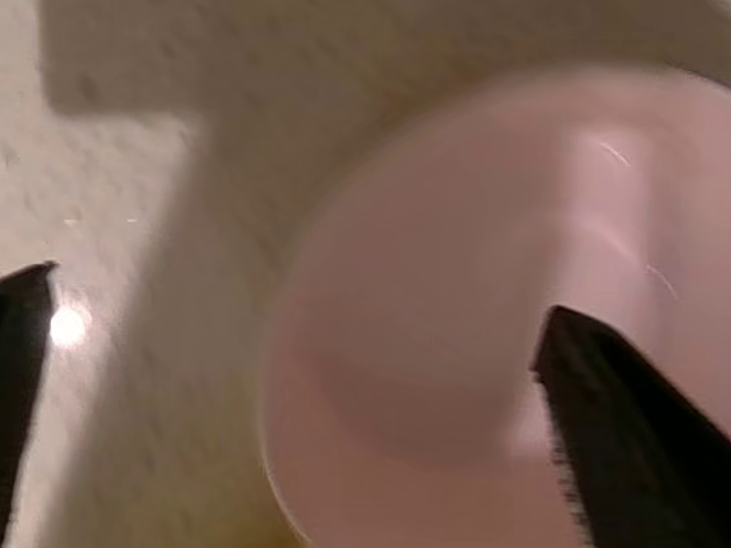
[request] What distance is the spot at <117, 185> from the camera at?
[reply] Roughly 19.5 cm from the viewpoint.
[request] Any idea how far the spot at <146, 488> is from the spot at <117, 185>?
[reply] 8.2 cm
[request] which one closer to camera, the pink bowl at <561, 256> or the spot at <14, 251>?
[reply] That's the spot at <14, 251>.
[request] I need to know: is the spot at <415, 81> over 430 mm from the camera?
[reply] No.
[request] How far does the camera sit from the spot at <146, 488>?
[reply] Its depth is about 22.2 cm.
